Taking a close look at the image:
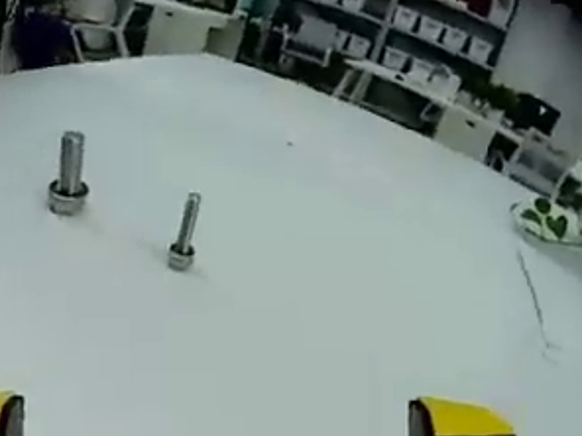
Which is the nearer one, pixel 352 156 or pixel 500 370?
pixel 500 370

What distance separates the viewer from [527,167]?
2.599 metres

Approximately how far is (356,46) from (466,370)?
16.236ft

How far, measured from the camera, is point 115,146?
1.443 ft

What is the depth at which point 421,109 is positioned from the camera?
407.0cm

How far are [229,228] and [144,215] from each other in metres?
0.076

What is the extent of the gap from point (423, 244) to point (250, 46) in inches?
163.14

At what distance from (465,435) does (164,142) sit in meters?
0.471

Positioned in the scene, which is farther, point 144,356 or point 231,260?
point 231,260

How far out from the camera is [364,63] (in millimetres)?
2958

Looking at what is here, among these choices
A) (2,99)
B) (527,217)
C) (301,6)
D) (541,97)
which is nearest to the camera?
(2,99)

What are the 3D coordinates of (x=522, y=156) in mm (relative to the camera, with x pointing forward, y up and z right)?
(2613, 427, 1674)

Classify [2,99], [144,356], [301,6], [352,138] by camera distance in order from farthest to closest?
[301,6] > [352,138] > [2,99] > [144,356]

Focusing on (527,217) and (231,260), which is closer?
(231,260)

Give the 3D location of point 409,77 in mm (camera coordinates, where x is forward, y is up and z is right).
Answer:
(2883, 1020, 919)

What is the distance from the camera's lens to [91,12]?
177.5cm

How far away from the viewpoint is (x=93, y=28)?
1.855 metres

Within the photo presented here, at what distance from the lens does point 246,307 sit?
0.287m

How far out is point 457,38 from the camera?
425.7cm

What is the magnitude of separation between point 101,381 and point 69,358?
0.078ft

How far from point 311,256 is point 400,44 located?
482.3 cm

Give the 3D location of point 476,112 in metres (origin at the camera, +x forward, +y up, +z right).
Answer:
(2.856, 0.771, 1.438)

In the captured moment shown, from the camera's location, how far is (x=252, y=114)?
707 millimetres
